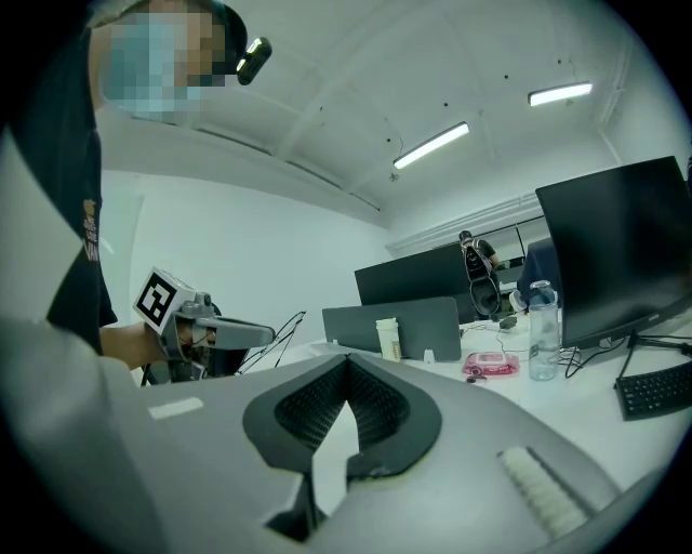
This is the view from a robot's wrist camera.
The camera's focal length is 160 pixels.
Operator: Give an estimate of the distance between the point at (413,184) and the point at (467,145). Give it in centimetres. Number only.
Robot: 136.9
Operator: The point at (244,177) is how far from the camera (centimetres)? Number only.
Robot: 182.6
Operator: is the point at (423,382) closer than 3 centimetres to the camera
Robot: No
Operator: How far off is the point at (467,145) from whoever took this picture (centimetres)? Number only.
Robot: 205.2
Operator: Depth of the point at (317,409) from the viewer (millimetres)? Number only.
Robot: 73
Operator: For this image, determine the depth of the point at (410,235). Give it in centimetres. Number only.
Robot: 320.7
